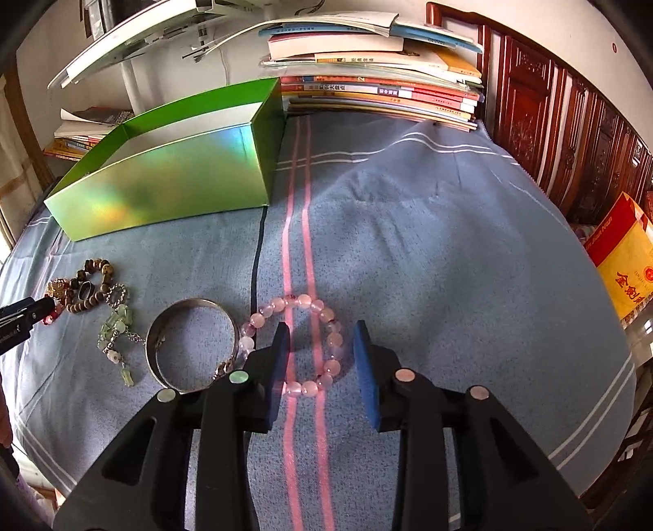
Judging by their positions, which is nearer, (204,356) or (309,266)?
(204,356)

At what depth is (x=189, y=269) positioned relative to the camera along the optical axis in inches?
6.41

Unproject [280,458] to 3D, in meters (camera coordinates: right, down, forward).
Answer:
(-0.019, 0.089, 0.090)

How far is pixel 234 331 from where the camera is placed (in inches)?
5.14

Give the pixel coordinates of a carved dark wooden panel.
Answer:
(571, 135)

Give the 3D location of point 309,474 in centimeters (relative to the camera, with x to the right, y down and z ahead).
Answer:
(-0.6, 9.5, 8.5)

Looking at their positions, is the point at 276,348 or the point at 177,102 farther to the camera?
the point at 177,102

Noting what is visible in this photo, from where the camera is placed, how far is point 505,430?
46 mm

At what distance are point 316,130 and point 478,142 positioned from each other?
0.226 m

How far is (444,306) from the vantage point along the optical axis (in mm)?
135

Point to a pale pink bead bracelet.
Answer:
(327, 315)

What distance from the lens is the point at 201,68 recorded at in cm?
39.1

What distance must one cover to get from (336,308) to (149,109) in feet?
2.166

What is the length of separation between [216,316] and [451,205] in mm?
198

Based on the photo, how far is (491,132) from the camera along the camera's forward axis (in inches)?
19.03

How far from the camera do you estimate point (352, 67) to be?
0.811ft

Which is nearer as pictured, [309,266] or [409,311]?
[409,311]

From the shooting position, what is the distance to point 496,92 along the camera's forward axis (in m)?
0.403

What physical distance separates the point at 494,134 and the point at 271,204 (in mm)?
645
